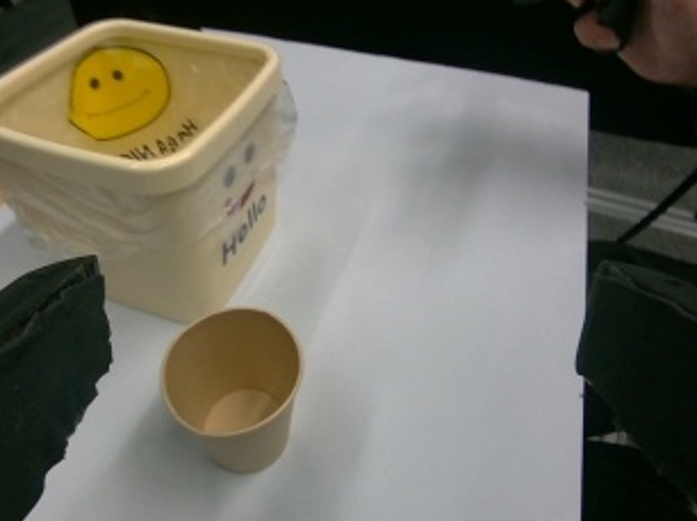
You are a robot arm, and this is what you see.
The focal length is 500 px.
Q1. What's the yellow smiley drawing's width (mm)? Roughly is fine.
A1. roughly 74 mm

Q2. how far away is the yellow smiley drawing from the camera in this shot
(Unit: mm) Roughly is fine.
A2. roughly 391 mm

